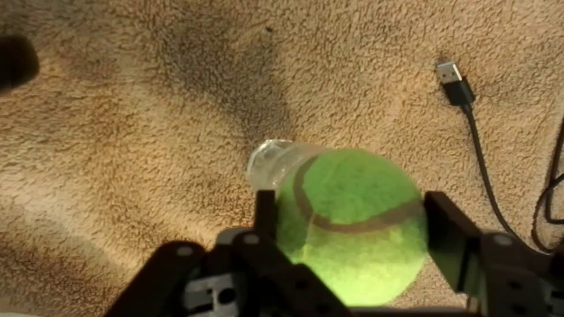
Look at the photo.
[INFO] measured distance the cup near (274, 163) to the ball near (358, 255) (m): 0.073
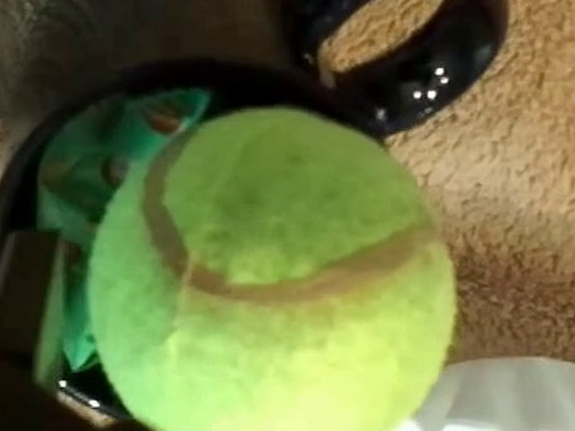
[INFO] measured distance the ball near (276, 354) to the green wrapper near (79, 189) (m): 0.068
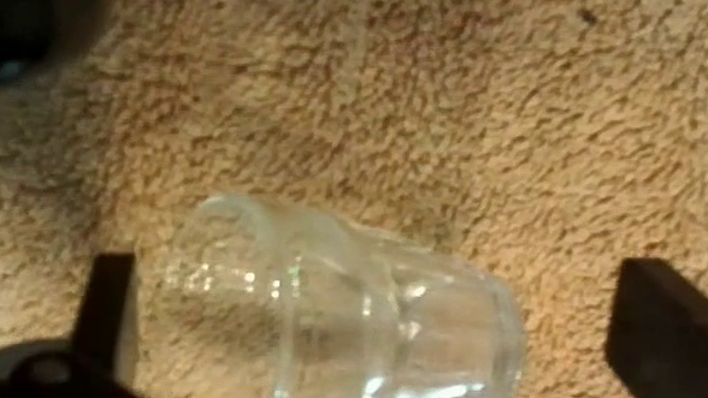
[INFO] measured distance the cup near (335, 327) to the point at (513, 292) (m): 0.045
